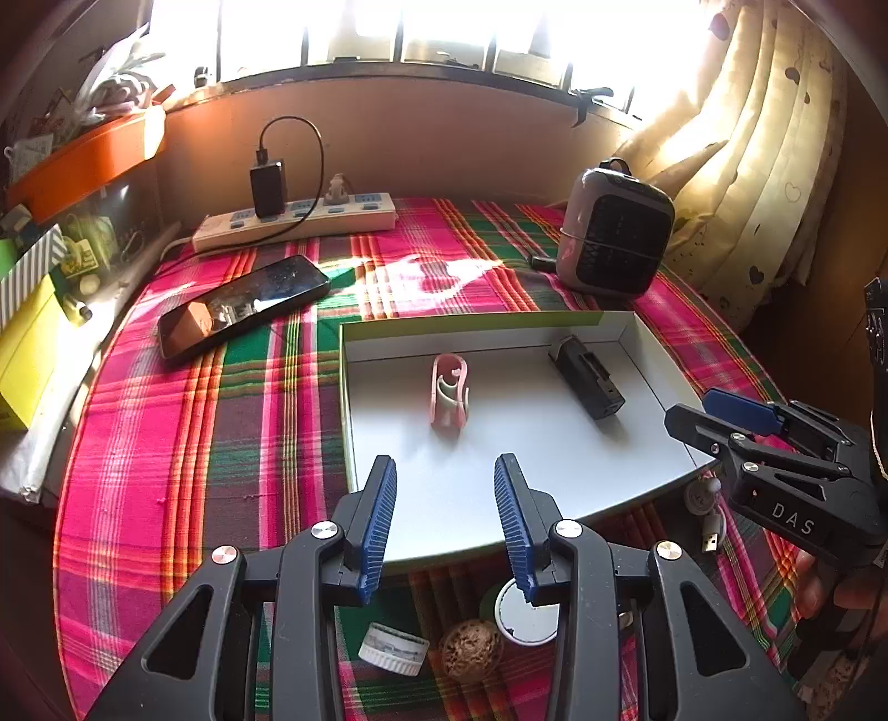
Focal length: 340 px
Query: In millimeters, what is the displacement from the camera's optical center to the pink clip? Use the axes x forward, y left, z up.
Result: (207, -3, -20)
